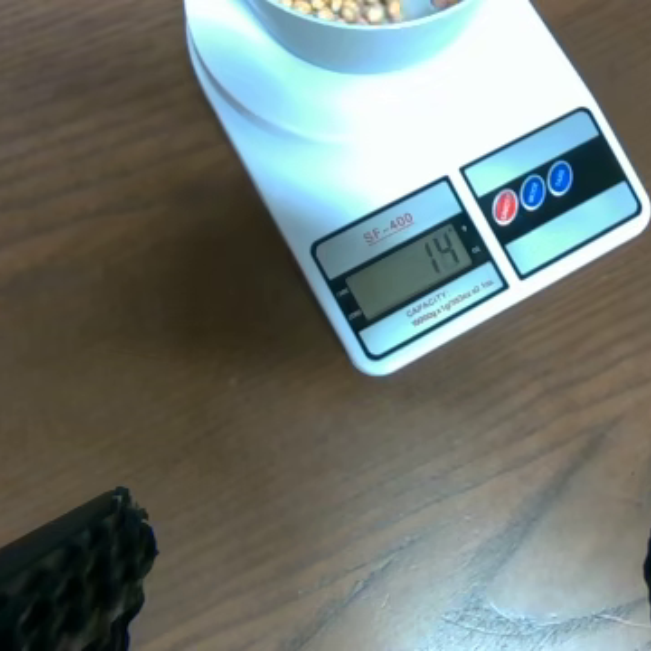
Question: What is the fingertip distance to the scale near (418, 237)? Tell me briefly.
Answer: Straight-line range from the fingertips to the scale near (418, 237): 16.9 centimetres.

